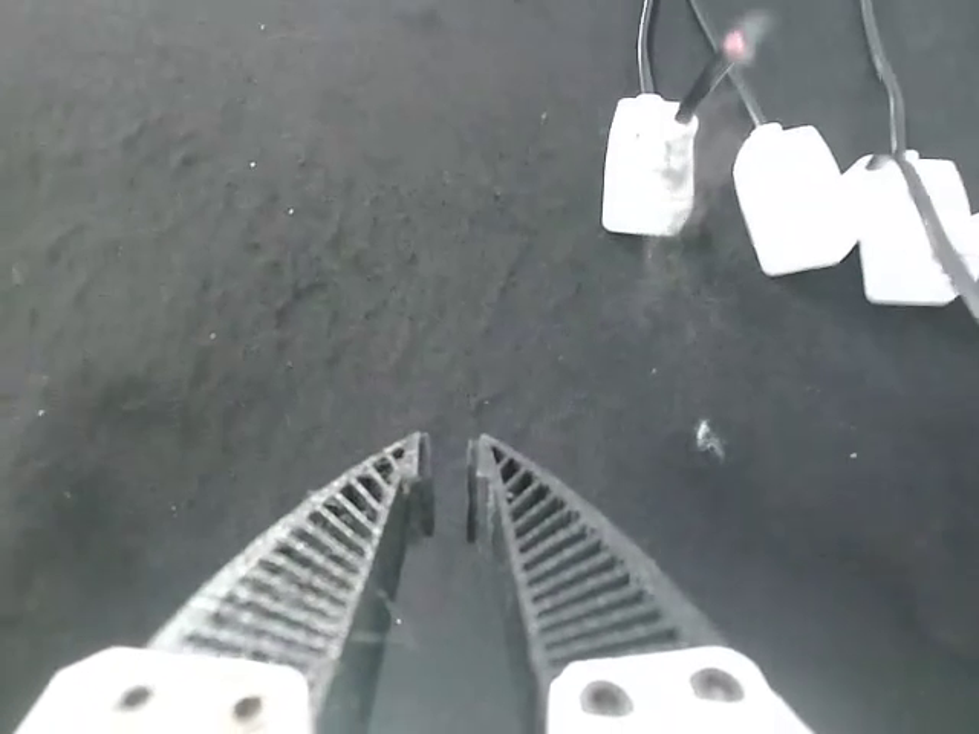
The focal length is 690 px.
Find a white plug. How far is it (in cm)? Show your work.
Position in the image: (793, 198)
Edges: (773, 123), (814, 268)
Apparent span = √((814 − 773)² + (268 − 123)²) = 151 px
Actual span ≈ 5.7 cm
Depth = focal length × actual span / apparent span = 690 × 5.7 / 151 = 26.0 cm
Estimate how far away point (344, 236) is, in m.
0.265
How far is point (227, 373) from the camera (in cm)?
24.7
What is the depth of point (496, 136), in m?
0.278
